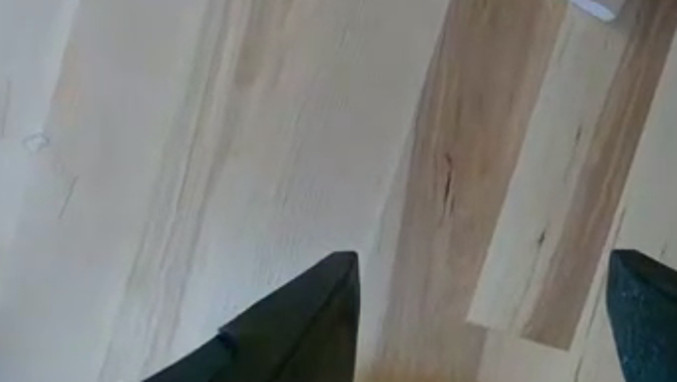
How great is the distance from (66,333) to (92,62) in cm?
10.7

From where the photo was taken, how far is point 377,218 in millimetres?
255

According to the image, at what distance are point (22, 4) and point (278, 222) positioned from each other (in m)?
0.128

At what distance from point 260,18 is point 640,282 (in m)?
0.197

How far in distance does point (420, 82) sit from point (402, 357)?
0.361 feet

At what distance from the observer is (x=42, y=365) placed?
27.6 centimetres

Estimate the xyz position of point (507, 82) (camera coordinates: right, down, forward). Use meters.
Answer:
(0.066, -0.043, 0.243)

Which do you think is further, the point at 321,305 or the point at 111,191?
the point at 111,191

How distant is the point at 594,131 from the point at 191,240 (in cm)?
16.5

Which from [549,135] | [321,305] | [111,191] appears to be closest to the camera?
[321,305]

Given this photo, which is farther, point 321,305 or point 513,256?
point 513,256

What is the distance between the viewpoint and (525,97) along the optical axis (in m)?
0.243

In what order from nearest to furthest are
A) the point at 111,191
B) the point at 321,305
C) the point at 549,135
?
the point at 321,305
the point at 549,135
the point at 111,191

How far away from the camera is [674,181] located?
0.785ft

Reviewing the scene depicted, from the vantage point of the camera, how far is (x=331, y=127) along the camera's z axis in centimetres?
25.3

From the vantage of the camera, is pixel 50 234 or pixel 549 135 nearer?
pixel 549 135

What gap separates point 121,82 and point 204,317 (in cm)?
9.7

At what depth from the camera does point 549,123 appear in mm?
243

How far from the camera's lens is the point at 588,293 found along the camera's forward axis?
248 millimetres

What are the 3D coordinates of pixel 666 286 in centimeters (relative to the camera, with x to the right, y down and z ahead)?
(4.6, 1.3, 8.4)

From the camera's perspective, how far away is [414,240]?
254 millimetres

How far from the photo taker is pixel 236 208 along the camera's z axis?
0.260 metres

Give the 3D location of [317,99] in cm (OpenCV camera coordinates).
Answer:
(-0.7, -3.6, 25.3)
